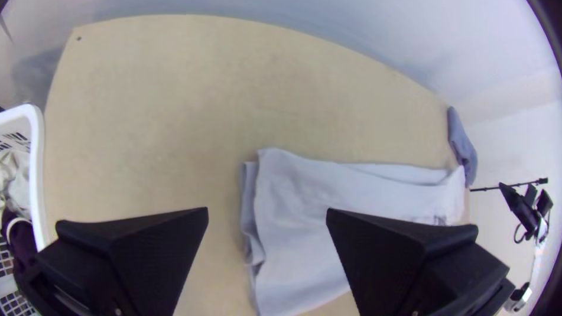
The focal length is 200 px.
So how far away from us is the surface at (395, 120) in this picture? 34.8cm
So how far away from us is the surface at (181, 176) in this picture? 18.2cm
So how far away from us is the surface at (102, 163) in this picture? 14.7cm
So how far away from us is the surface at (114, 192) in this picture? 14.9cm
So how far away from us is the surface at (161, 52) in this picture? 18.7cm
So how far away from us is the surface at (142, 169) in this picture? 16.6cm
